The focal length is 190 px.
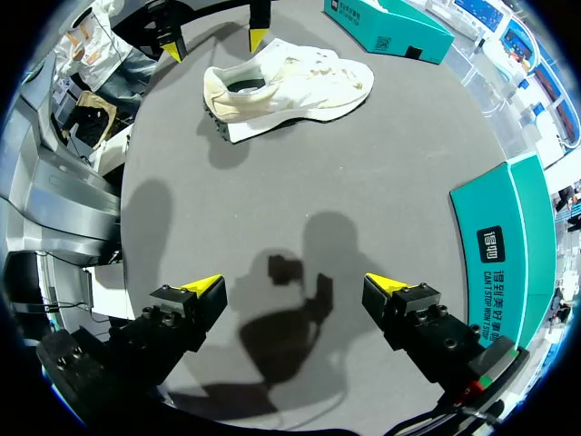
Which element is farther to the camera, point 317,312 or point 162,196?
point 162,196

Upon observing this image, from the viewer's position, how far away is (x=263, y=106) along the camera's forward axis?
23.7 cm

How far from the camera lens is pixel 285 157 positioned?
0.281 metres

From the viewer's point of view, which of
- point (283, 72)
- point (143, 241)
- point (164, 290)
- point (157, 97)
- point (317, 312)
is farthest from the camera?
point (157, 97)

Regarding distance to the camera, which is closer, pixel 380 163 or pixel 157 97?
pixel 380 163

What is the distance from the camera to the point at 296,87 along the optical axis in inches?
8.84

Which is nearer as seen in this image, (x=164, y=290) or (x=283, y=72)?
(x=164, y=290)

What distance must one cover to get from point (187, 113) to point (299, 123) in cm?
22.9

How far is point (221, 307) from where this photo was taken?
9.6 centimetres

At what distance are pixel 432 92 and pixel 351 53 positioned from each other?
0.741ft

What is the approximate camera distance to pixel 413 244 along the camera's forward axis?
9.70 inches

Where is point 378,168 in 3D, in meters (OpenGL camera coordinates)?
(0.129, 0.063, -0.274)

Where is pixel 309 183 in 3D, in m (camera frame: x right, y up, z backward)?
(0.020, 0.037, -0.271)

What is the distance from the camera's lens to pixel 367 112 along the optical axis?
0.985 feet

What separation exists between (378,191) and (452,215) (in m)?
0.158

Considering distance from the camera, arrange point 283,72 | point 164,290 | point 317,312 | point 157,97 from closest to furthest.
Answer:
point 164,290, point 283,72, point 317,312, point 157,97

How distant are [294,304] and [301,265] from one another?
5.5 centimetres

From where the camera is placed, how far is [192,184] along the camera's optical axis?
10.80 inches

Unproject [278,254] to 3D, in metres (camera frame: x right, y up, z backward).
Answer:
(-0.022, -0.060, -0.249)

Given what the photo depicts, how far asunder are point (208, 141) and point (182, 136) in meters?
0.066

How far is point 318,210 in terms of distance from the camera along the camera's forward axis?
26.2 cm

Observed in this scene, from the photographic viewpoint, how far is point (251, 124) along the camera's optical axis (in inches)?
10.67

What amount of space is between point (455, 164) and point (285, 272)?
0.373m
